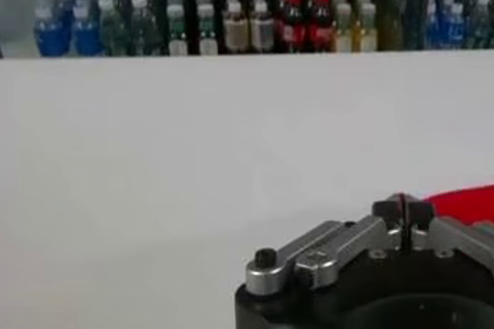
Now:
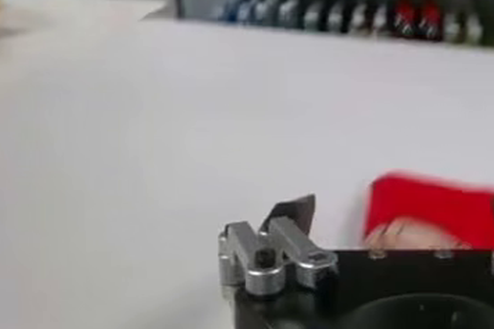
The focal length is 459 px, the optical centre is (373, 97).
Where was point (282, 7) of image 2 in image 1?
[134, 0]
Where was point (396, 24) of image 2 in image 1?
[280, 8]
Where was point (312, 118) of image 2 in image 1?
[254, 220]
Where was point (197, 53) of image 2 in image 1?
[21, 119]
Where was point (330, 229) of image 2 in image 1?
out of view
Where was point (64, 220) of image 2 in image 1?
out of view
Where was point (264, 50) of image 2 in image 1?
[137, 96]
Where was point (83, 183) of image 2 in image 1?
out of view
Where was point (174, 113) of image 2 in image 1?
out of view
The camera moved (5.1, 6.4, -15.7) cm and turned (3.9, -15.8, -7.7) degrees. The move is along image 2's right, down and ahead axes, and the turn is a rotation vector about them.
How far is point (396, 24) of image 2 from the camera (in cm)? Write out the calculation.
In image 1: (280, 8)
Lens distortion: small
With the camera's turn undone = (280, 8) rotated by (-3.9, 15.8, 7.7) degrees = (418, 38)
Parallax in x = 418 − 396 = 22 px
Pixels from centre = 418 − 373 = 45 px
Depth = (focal length × move right − pixels from centre × move ahead) / parallax = (459 × 5.1 − 45 × (-15.7)) / 22 = (2340.9 − (-706.5)) / 22 = 3047.4 / 22 = 138.5 cm
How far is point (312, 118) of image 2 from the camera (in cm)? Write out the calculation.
In image 1: (254, 220)
Lens distortion: small
With the camera's turn undone = (254, 220) rotated by (-3.9, 15.8, 7.7) degrees = (365, 241)
Parallax in y = 241 − 118 = 123 px
Pixels from centre = 241 − 97 = 144 px
Depth = (focal length × move down − pixels from centre × move ahead) / parallax = (459 × 6.4 − 144 × (-15.7)) / 123 = (2937.6 − (-2260.8)) / 123 = 5198.4 / 123 = 42.3 cm
